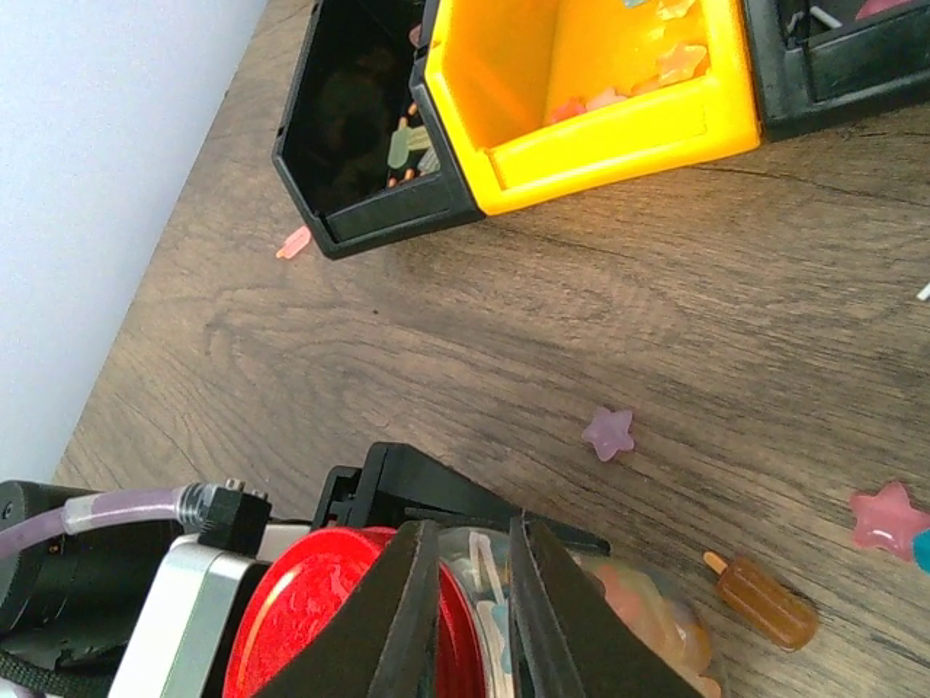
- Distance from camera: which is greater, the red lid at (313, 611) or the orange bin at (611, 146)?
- the orange bin
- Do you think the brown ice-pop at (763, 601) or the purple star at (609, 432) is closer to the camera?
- the brown ice-pop
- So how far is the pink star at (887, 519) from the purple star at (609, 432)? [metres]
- 0.090m
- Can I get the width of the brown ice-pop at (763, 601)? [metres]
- 0.015m
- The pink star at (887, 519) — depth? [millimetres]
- 162mm
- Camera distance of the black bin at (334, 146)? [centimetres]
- 34.7cm
